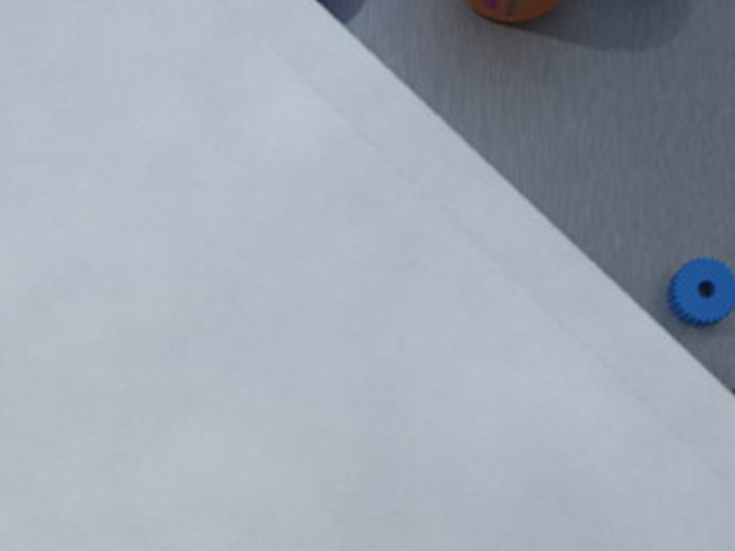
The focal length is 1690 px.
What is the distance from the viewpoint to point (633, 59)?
80.7 centimetres

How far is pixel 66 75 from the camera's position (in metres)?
0.261

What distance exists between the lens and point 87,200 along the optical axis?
25.7cm

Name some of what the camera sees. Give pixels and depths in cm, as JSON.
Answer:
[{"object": "gear", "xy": [715, 290], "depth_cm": 76.7}]

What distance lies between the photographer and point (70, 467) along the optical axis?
249mm

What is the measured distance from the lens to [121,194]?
0.258 metres
